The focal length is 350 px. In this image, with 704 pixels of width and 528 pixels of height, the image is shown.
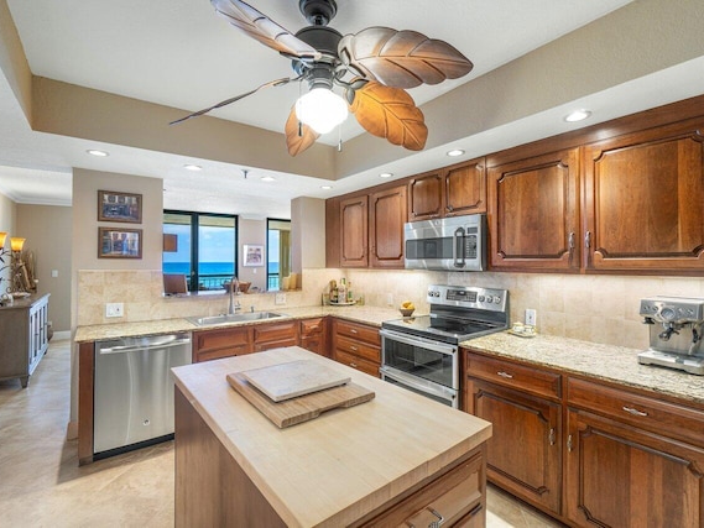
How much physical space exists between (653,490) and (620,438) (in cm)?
22

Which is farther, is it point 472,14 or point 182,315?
point 182,315

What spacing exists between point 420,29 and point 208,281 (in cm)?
667

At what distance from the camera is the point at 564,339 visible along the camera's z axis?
225 cm

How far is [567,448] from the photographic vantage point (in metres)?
1.75

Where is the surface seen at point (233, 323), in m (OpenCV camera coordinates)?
(-1.02, 0.51, 3.06)

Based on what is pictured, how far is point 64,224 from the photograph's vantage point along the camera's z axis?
6.27 m

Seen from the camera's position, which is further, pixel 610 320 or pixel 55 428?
pixel 55 428

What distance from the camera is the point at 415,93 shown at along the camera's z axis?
2.29 m

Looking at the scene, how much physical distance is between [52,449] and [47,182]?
11.8 ft

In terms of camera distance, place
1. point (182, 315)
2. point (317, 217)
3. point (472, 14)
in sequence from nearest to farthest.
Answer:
1. point (472, 14)
2. point (182, 315)
3. point (317, 217)

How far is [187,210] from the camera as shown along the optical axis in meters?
6.90

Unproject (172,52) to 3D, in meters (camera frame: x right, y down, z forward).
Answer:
(-0.95, -1.12, 1.90)

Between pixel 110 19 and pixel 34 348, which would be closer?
pixel 110 19

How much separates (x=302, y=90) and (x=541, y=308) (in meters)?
2.20

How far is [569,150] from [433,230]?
1093mm

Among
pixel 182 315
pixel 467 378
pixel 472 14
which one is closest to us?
pixel 472 14

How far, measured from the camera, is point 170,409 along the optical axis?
282 centimetres

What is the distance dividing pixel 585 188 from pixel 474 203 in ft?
2.47

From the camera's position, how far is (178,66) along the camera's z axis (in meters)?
2.03

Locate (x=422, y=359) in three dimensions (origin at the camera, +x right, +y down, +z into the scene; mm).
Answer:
(519, 694, 2520)

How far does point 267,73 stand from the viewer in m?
2.06

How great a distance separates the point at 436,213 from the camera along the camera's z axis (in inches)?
113
